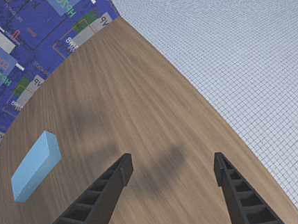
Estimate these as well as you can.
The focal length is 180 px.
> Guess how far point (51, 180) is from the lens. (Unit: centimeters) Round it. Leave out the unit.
28
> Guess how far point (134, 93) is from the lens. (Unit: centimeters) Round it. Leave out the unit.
27
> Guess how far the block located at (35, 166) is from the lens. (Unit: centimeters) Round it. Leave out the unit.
27
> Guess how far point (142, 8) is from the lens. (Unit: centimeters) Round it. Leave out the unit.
207
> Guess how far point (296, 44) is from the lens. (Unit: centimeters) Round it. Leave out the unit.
103
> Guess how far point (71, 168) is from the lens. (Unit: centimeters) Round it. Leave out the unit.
27
